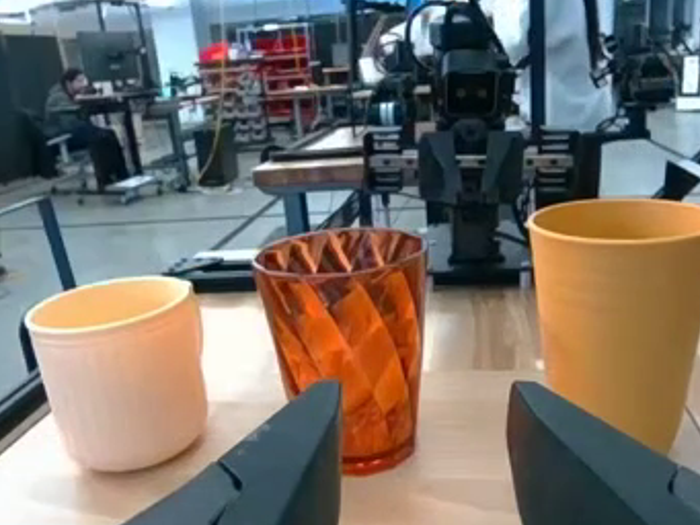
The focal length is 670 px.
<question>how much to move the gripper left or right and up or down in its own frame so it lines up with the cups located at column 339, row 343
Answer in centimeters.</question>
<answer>Move 2.9 centimeters left and 7.6 centimeters down.</answer>
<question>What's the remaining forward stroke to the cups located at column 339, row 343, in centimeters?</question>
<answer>20.1 centimeters ahead.</answer>
